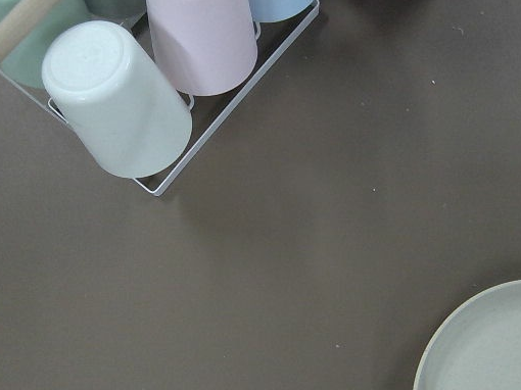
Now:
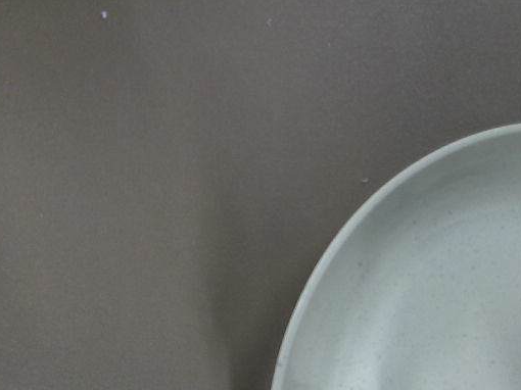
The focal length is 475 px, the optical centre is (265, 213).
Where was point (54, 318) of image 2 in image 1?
[328, 309]
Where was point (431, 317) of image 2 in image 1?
[493, 353]
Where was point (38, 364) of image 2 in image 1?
[318, 327]
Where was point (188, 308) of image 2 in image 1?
[383, 320]
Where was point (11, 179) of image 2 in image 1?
[323, 249]
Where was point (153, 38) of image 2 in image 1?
[392, 202]
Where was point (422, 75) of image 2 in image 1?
[511, 242]
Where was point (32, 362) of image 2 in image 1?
[315, 325]
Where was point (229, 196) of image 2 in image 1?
[410, 277]
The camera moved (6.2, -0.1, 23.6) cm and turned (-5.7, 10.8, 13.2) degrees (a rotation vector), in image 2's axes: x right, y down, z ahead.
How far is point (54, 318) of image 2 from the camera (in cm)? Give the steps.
Match in image 1: (328, 309)
Lens distortion: small
Corrected for the turn = (328, 309) rotated by (5.7, -10.8, -13.2) degrees = (253, 254)
Shift in x = 253 - 54 = 199 px
Pixels from centre = 253 - 265 = -12 px
Depth = (focal length × move right - pixels from centre × move ahead) / shift = (475 × 6.2 - (-12) × 23.6) / 199 = (2945 - (-283.2)) / 199 = 3228.2 / 199 = 16.2 cm
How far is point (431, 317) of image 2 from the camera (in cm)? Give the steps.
Match in image 1: (493, 353)
Lens distortion: small
Corrected for the turn = (493, 353) rotated by (5.7, -10.8, -13.2) degrees = (406, 255)
Shift in y = 255 - 317 = -62 px
Pixels from centre = 255 - 213 = 42 px
Depth = (focal length × move down - pixels from centre × move ahead) / shift = (475 × (-0.1) - 42 × 23.6) / (-62) = (-47.5 - 991.2) / (-62) = -1038.7 / (-62) = 16.8 cm
